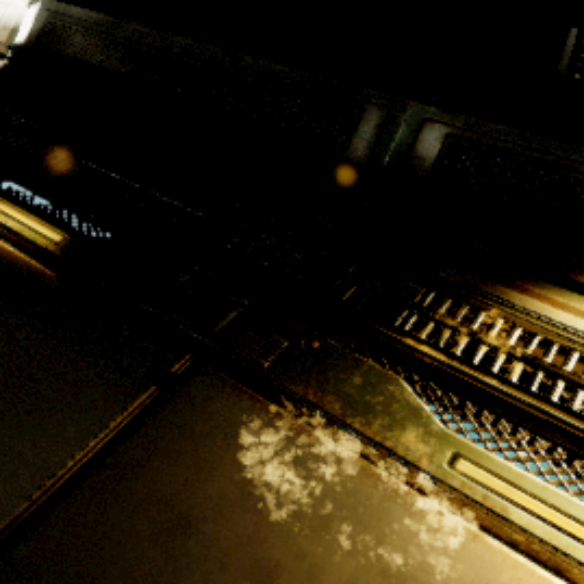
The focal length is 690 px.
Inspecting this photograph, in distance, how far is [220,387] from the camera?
9.98 ft

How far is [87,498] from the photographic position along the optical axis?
2.65 m

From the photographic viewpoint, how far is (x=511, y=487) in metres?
2.71

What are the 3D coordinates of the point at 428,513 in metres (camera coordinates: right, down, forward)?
(0.46, 0.74, 2.67)

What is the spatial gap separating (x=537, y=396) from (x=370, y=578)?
1039mm

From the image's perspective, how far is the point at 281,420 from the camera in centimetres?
293

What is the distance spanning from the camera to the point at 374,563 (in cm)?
253

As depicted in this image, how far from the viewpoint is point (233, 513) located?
104 inches

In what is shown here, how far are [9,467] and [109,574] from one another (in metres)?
0.60

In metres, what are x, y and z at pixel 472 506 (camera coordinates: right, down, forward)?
(0.61, 0.72, 2.70)

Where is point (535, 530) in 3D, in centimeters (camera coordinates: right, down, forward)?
(79, 76, 260)

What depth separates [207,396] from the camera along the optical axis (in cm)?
301

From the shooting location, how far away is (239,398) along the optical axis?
3.00 metres

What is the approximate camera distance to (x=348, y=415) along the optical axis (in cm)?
291
